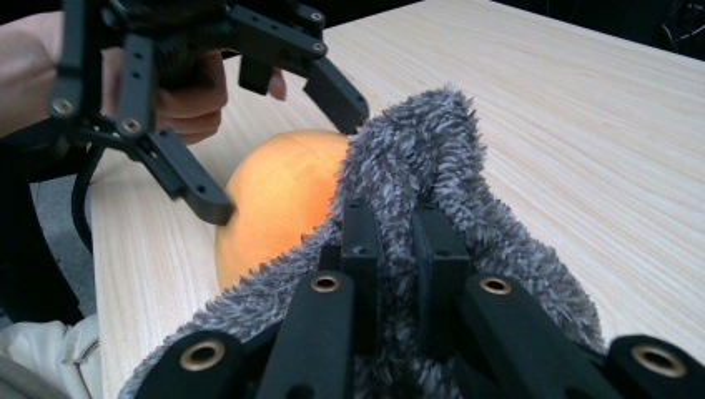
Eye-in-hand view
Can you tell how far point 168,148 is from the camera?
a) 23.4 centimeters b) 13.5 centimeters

b) 13.5 centimeters

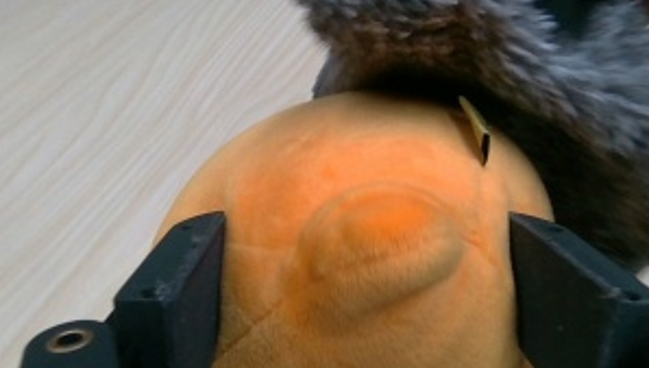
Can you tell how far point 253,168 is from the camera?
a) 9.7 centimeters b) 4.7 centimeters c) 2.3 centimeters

a) 9.7 centimeters

